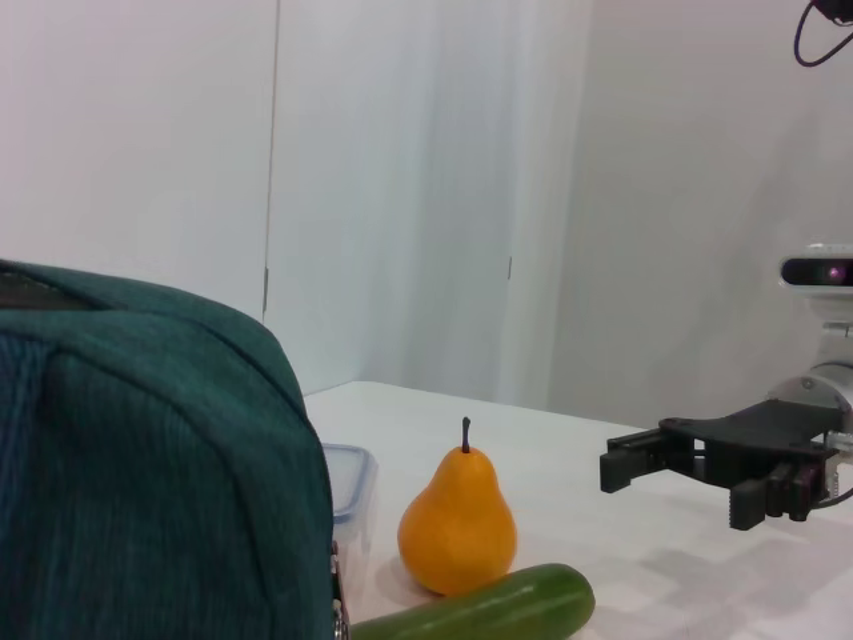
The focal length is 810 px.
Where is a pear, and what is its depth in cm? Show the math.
Position in the image: (457, 527)
Opposite edges: (397, 532), (500, 492)
Apparent span = √((500 - 397)² + (532 - 492)²) = 110 px
Actual span ≈ 6.1 cm
Depth = focal length × actual span / apparent span = 810 × 6.1 / 110 = 44.9 cm
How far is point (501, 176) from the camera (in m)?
1.27
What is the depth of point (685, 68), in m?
1.52
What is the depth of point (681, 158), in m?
1.54
